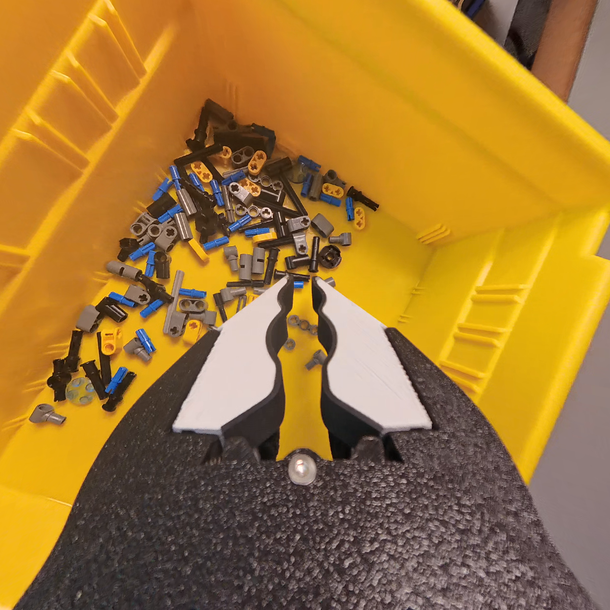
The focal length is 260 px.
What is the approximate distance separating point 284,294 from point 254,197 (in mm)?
81

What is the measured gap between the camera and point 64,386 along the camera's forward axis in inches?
5.77

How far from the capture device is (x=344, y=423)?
71mm

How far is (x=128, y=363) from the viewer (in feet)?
0.51

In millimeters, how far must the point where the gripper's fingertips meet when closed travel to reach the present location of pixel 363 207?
77

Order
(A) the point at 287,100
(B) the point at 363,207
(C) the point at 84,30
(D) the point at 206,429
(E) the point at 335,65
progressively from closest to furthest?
(D) the point at 206,429, (C) the point at 84,30, (E) the point at 335,65, (A) the point at 287,100, (B) the point at 363,207

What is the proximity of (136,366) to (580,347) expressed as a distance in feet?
0.71

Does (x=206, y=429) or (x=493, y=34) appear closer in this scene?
(x=206, y=429)

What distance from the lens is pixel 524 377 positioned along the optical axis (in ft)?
0.35

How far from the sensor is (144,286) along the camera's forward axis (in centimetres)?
15.6

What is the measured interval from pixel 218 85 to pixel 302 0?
7.2 centimetres

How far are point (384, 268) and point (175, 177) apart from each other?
14.8 cm

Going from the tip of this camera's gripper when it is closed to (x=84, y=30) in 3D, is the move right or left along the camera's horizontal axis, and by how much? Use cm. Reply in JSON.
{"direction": "left", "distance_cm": 7.3}

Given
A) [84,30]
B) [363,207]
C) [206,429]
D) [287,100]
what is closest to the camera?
[206,429]

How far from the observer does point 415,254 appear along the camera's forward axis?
19.2 cm

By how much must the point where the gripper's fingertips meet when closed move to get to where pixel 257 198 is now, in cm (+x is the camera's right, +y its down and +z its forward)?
(-3.1, -5.4, 1.3)

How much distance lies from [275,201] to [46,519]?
0.23m

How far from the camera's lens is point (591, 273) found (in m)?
0.10

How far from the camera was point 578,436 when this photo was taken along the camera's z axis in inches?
8.89

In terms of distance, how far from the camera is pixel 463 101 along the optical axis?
0.331 feet

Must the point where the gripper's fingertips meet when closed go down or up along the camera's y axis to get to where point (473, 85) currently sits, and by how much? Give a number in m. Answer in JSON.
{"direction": "up", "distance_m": 0.066}

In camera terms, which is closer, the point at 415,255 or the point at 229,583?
the point at 229,583

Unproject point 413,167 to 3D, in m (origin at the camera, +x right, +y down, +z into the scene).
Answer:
(0.060, -0.075, 0.141)

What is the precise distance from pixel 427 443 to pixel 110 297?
17.1 centimetres

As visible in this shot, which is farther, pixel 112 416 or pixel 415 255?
pixel 415 255

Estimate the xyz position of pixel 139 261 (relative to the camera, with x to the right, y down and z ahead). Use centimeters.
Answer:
(-10.1, -2.6, 15.6)

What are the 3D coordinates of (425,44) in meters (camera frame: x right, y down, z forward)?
(0.043, -0.092, 0.090)
